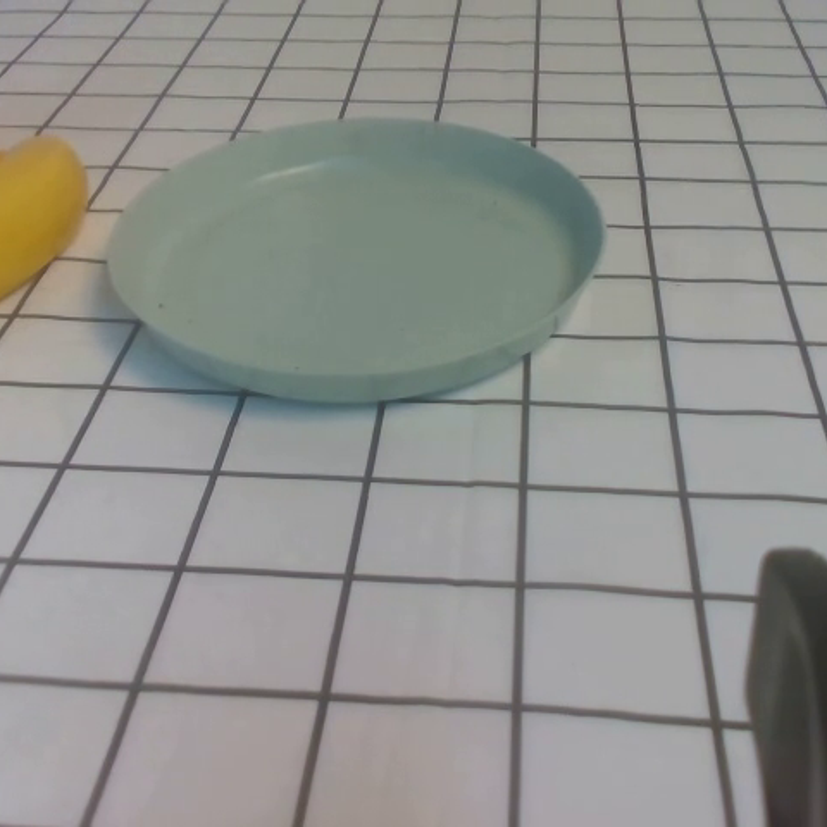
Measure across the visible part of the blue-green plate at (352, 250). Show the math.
True span: about 18.7 cm
Opposite edges: (107, 261), (598, 261)
Span in the image = 598 - 107 = 491 px
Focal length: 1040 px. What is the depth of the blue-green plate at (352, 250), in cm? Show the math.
Depth = focal length * true span / span in the image = 1040 * 18.7 / 491 = 39.6 cm
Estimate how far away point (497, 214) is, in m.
0.449
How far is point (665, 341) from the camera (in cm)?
38.6
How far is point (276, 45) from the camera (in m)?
0.603
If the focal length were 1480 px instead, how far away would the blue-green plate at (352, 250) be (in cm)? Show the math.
Depth = focal length * true span / span in the image = 1480 * 18.7 / 491 = 56.4 cm
